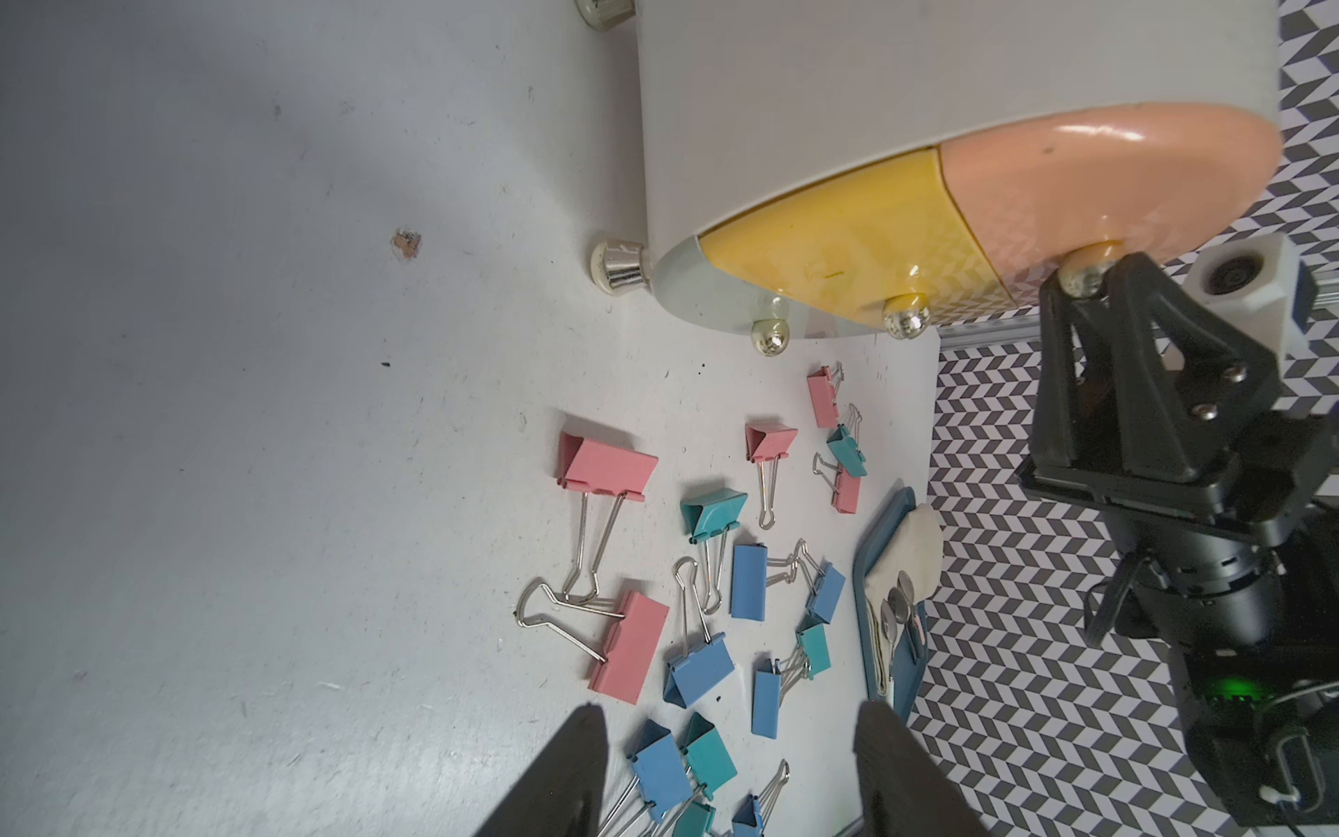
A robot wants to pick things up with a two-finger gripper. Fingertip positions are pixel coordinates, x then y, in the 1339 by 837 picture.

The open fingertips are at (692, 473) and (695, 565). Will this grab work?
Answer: Yes

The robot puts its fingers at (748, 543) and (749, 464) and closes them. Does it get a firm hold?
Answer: No

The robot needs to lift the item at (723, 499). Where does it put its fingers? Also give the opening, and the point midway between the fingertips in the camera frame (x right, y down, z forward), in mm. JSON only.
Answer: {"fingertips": [[710, 476], [710, 550]], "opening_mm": 49, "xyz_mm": [5, 47, 333]}

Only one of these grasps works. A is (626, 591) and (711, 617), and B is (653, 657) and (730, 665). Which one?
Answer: B

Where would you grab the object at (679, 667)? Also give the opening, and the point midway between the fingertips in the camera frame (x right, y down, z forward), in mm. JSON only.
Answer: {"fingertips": [[693, 628], [697, 700]], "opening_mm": 48, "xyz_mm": [-6, 142, 321]}

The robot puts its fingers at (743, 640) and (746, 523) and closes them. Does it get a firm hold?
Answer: Yes

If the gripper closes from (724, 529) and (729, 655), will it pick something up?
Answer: No

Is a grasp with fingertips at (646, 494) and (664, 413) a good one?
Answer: No

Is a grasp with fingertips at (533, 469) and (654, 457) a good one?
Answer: Yes

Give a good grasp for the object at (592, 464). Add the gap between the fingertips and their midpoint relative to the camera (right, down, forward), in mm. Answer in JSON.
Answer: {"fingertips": [[593, 514], [608, 425]], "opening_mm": 46, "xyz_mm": [-55, 14, 254]}

